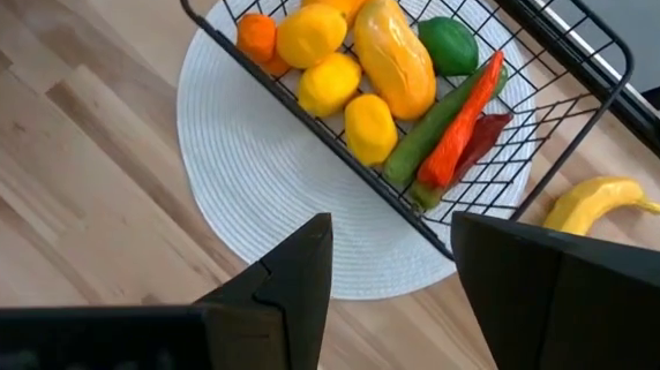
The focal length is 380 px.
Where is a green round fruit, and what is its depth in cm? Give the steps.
Position in the image: (451, 44)
Endpoints: (436, 17), (466, 75)
Apparent size = √((466 - 436)² + (75 - 17)²) = 65 px
True size ≈ 6.4 cm
Distance = focal length · true size / apparent size = 380 · 6.4 / 65 = 37.4 cm
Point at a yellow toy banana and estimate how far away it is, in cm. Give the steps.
Position in the image: (593, 204)
Endpoints: (543, 218), (643, 192)
Apparent size = √((643 - 543)² + (218 - 192)²) = 103 px
True size ≈ 10.8 cm
Distance = focal length · true size / apparent size = 380 · 10.8 / 103 = 39.8 cm
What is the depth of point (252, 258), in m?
0.36
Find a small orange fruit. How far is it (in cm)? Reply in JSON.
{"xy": [257, 35], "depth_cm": 31.2}
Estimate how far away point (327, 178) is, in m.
0.38
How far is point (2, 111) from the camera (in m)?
0.35
